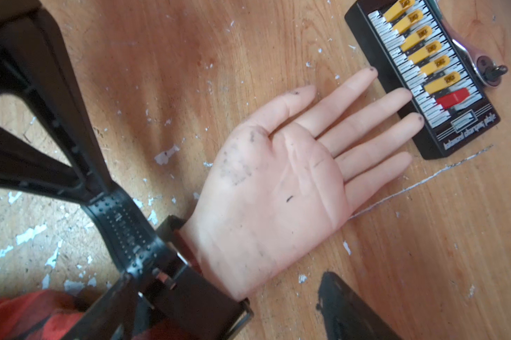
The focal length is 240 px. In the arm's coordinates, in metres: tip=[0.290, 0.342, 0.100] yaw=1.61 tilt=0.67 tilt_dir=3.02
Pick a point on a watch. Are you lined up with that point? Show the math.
Watch: pixel (201, 297)
Where the gripper would land, going straight down: (220, 260)
Error right in the image ≈ -0.011 m
Error up in the image ≈ -0.014 m
Image right, in the arm's axes = (cos(yaw), sin(yaw)) = (cos(1.61), sin(1.61)) = (-0.039, 0.999)
Image up, in the arm's axes = (-sin(yaw), cos(yaw)) = (-0.999, -0.039)
Move = error right · image right + error up · image up = -0.011 · (-0.039, 0.999) + (-0.014) · (-0.999, -0.039) = (0.014, -0.010) m
Goal = tip + move = (0.290, 0.342) + (0.014, -0.010) = (0.304, 0.332) m
Length of the move = √(0.014² + (-0.010)²) = 0.017 m
Lined up (within 0.02 m)? 0.017 < 0.02, so yes
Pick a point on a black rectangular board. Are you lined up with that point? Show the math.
Black rectangular board: pixel (423, 69)
Where the gripper would land, going straight down: (220, 260)
Error right in the image ≈ 0.171 m
Error up in the image ≈ 0.136 m
Image right, in the arm's axes = (cos(yaw), sin(yaw)) = (cos(1.61), sin(1.61)) = (-0.039, 0.999)
Image up, in the arm's axes = (-sin(yaw), cos(yaw)) = (-0.999, -0.039)
Move = error right · image right + error up · image up = 0.171 · (-0.039, 0.999) + 0.136 · (-0.999, -0.039) = (-0.143, 0.166) m
Goal = tip + move = (0.290, 0.342) + (-0.143, 0.166) = (0.147, 0.508) m
Length of the move = √((-0.143)² + 0.166²) = 0.219 m
Lined up (within 0.02 m)? 0.219 ≥ 0.02, so no
